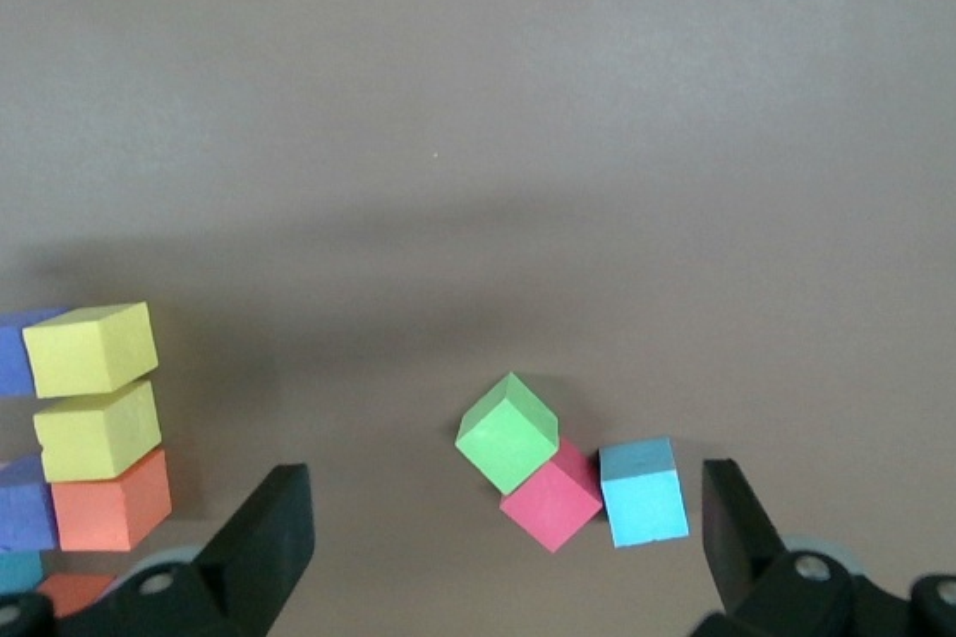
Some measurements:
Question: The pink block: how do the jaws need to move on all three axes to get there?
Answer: Right: 1.8 cm, down: 19.9 cm and forward: 34.7 cm

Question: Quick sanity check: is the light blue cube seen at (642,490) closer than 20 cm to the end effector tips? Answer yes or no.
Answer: No

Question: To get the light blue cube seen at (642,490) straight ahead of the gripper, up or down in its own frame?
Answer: Down

